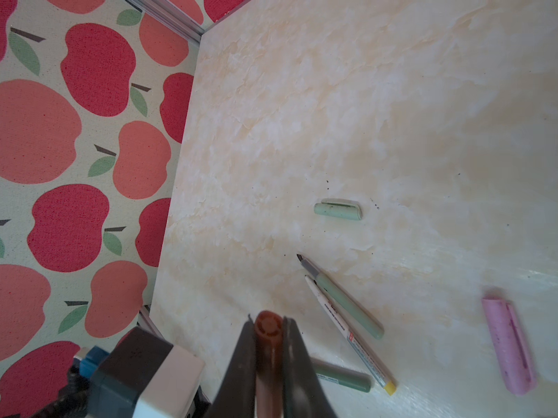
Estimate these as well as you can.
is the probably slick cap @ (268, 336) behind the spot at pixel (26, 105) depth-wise no
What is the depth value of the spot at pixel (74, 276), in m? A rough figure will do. 0.52 meters
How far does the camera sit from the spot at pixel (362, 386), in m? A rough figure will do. 0.24 meters
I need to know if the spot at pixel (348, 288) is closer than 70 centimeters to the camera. yes
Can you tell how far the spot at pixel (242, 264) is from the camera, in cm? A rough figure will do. 39 centimeters
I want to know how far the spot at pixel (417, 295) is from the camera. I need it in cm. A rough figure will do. 23 centimeters
